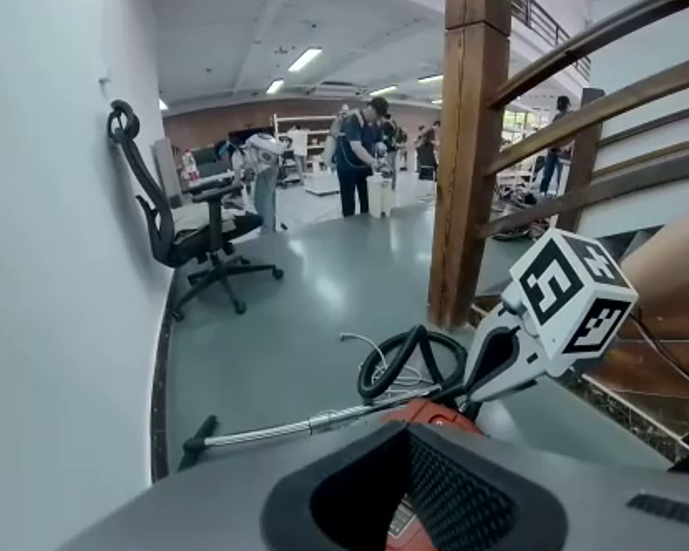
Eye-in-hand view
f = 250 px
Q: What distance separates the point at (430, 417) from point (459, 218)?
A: 709 millimetres
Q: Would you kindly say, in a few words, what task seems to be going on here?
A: Possibly floor cleaning with a vacuum
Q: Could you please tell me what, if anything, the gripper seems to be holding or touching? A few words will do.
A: Nothing that can be clearly seen
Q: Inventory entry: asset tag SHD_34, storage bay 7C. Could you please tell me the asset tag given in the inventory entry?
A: SHD_34
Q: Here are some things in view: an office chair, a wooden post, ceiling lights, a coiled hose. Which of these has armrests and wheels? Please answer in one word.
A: Chair
